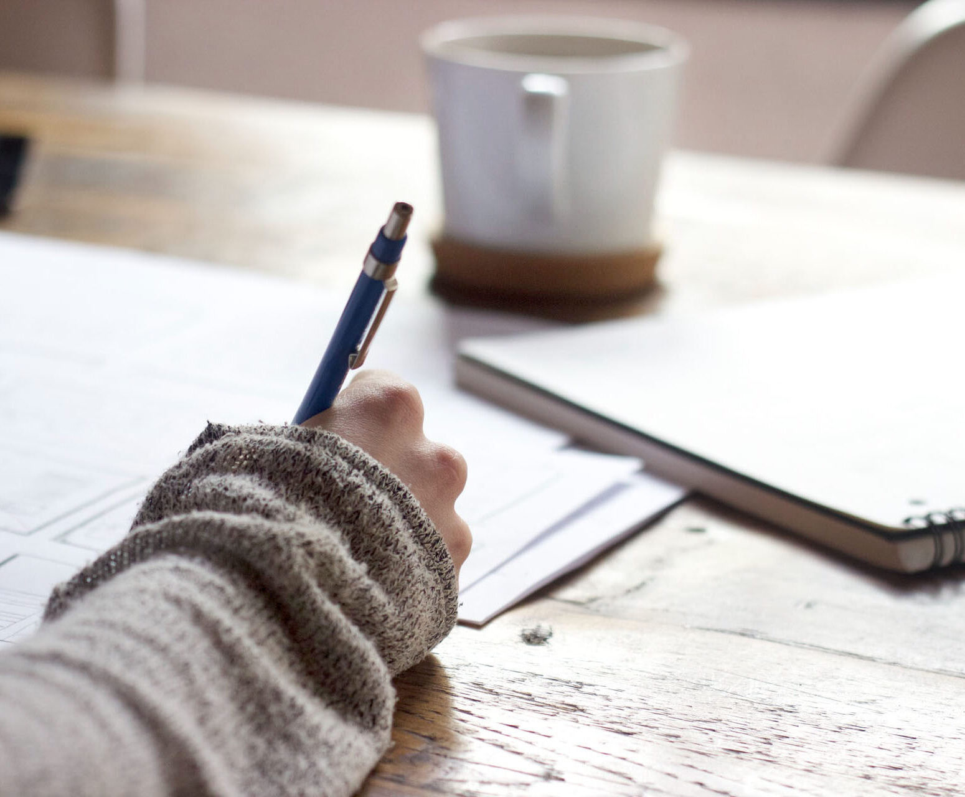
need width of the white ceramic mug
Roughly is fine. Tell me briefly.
Probably around 0.10 m.
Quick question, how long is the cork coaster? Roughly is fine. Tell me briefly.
That's around 0.09 m.
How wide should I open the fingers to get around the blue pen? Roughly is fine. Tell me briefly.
I'd say 0.01 m.
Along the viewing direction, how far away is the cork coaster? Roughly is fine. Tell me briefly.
That's 0.70 m.
